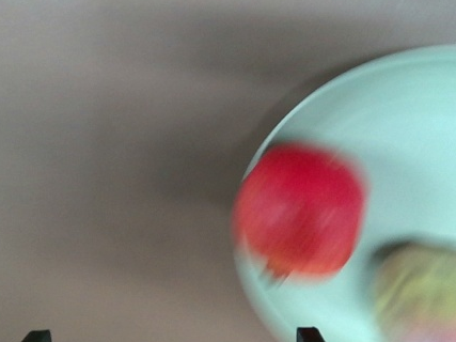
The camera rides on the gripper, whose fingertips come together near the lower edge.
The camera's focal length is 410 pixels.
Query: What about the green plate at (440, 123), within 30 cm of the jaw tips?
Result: Yes.
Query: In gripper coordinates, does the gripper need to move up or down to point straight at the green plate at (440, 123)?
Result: Up.
